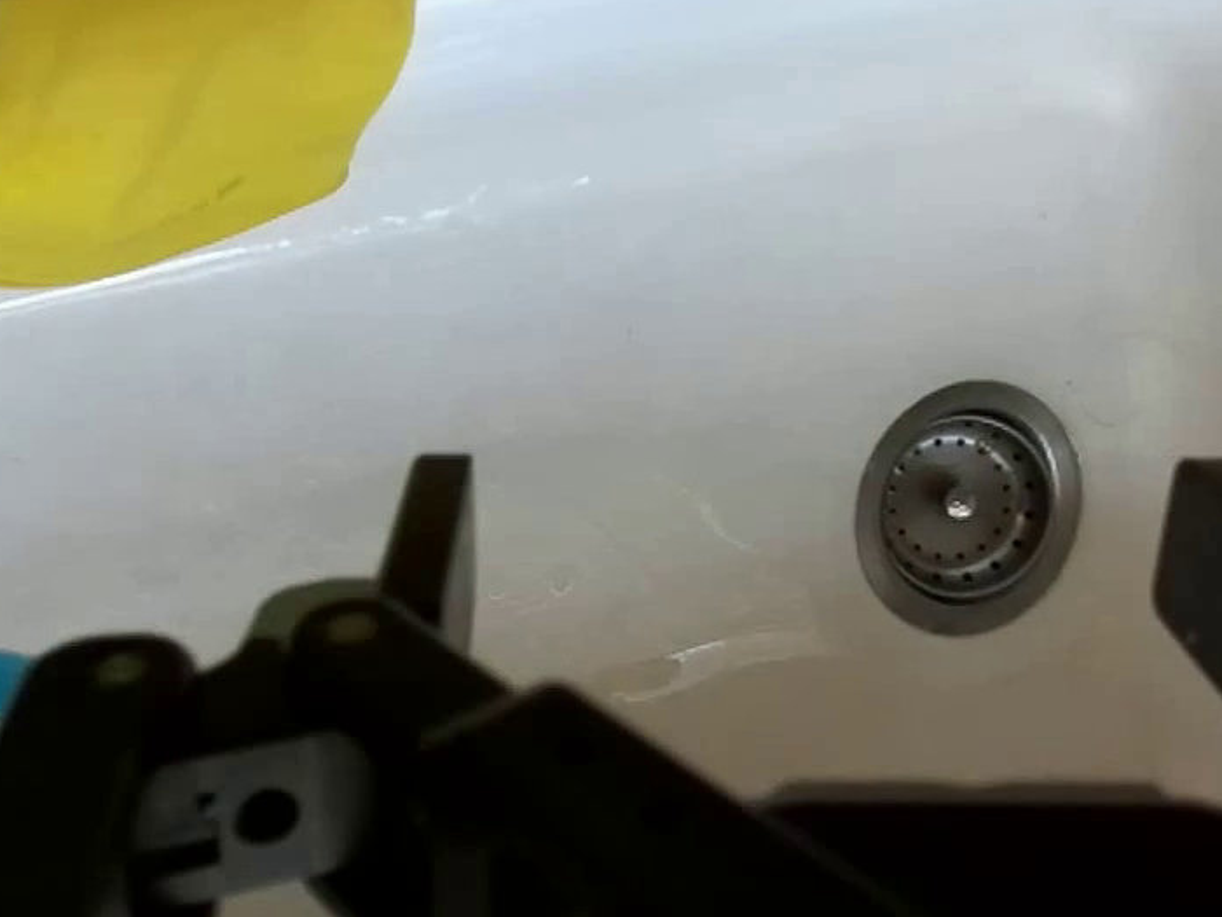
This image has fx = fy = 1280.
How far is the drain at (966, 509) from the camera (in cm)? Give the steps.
True size ≈ 11.2 cm
Endpoints: (932, 630), (1003, 383)
Size in pixels = sqrt((1003 - 932)^2 + (630 - 383)^2) = 257 px
Depth = focal length * true size / size in pixels = 1280 * 11.2 / 257 = 55.8 cm
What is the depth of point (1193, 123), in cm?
52.3
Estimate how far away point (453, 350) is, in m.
0.475
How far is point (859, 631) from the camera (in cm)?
54.8
